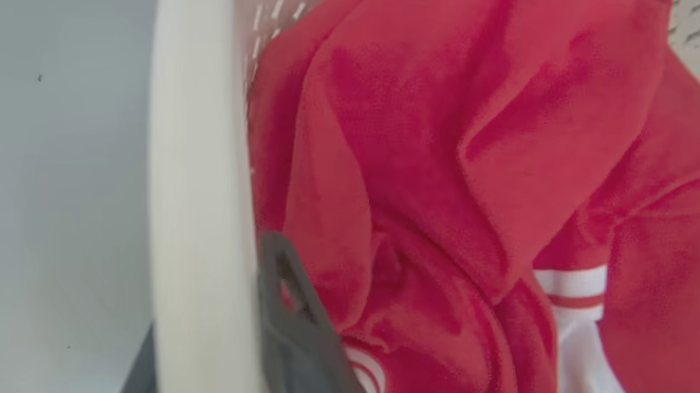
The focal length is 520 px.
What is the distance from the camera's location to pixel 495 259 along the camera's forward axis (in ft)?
0.465

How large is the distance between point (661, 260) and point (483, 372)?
0.059 meters

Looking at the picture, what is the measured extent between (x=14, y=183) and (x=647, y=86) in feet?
0.735

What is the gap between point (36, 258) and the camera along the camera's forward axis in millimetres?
194

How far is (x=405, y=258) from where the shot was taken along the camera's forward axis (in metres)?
0.150

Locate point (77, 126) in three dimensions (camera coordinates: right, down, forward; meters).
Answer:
(-0.117, -0.031, 0.208)

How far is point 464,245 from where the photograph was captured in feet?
0.467

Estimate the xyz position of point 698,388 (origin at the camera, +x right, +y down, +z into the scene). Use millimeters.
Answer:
(93, 52, 156)

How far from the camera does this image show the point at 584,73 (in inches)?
5.98

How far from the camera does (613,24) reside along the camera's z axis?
0.514 ft

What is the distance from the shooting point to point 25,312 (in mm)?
189

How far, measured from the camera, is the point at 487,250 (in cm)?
14.2

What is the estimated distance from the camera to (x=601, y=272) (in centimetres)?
15.6

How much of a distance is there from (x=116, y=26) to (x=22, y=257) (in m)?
0.110

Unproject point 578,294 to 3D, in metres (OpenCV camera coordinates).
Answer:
(0.062, 0.027, 0.156)
